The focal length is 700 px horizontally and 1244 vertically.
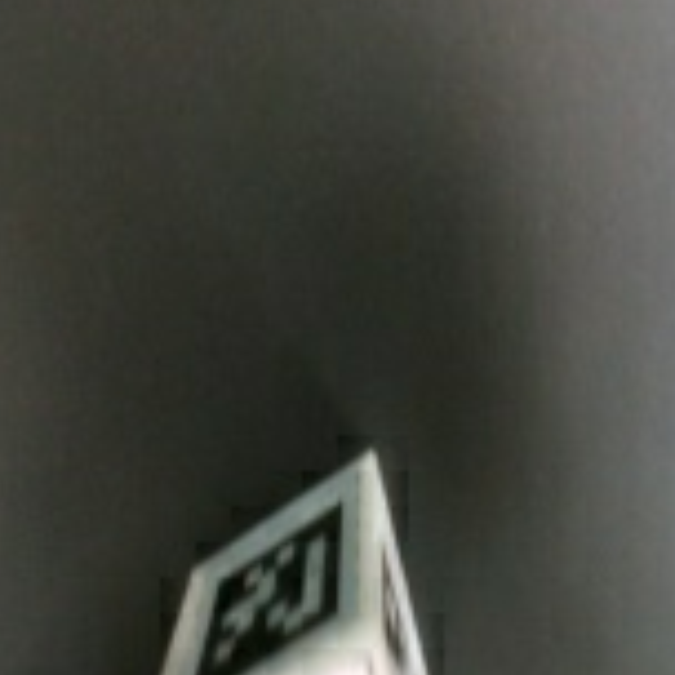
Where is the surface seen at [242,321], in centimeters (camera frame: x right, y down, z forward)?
(-1.4, -0.1, 10.2)

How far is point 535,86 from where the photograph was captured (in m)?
0.10

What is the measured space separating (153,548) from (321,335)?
0.03 metres

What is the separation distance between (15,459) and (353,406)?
0.168ft

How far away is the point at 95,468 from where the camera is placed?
106mm

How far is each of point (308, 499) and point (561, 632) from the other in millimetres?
41

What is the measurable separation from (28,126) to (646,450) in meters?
0.09

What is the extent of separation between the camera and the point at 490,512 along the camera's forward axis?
0.10 m

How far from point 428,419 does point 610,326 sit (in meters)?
0.03

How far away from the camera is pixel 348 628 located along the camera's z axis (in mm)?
78

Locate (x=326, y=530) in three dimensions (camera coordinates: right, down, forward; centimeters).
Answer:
(-0.2, 1.5, 9.7)

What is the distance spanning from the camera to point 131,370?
0.10 meters

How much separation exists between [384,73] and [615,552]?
2.10 inches

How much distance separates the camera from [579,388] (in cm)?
10.2

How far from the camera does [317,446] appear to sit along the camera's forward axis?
0.343ft

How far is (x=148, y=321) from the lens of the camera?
10.3 cm

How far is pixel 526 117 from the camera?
97 millimetres

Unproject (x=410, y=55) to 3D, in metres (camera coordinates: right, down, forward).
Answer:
(0.010, -0.022, 0.096)
